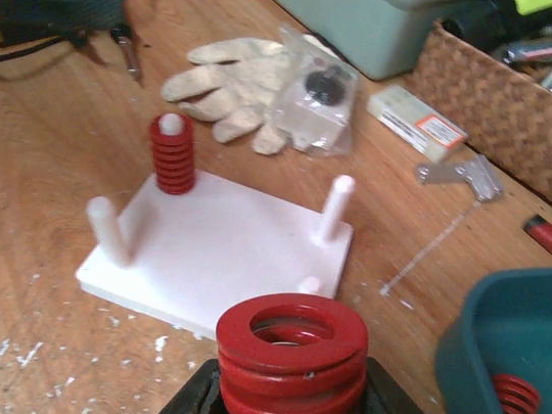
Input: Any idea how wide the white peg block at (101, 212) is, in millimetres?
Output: 14 millimetres
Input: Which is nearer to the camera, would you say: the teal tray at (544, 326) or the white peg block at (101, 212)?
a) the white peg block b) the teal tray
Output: a)
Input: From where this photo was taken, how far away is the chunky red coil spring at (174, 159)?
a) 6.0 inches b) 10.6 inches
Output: b)
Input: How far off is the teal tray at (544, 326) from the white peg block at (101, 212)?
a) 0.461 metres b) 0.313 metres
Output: b)
